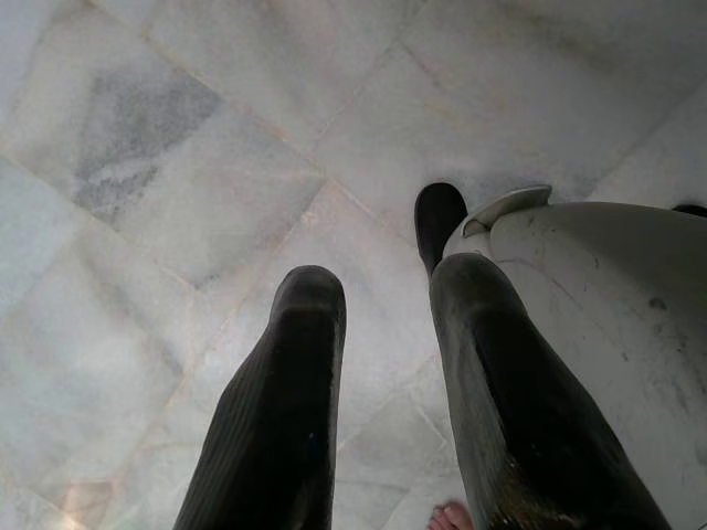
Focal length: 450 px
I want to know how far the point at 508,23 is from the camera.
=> 22.4 inches
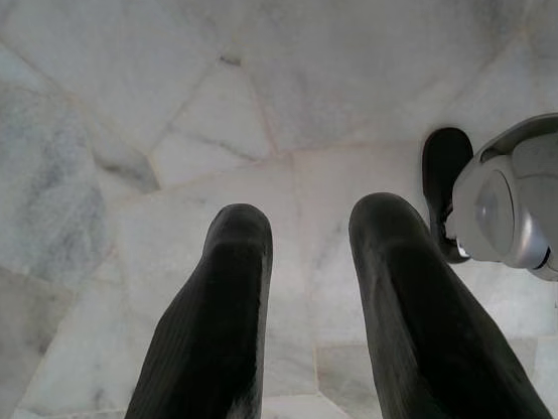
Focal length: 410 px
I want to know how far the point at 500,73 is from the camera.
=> 22.2 inches
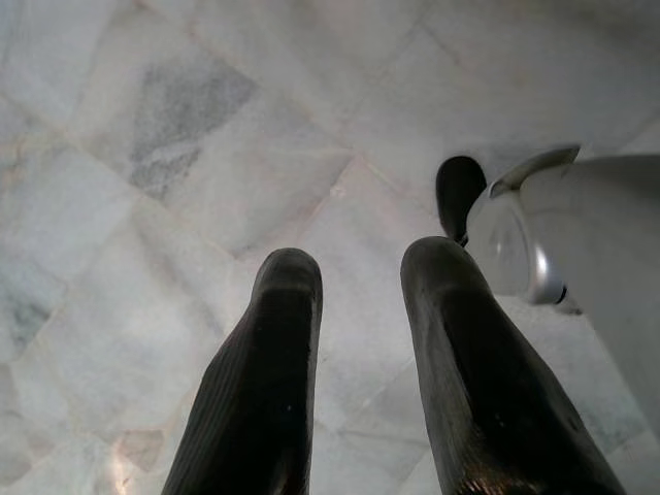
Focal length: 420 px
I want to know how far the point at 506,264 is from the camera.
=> 10.8 inches
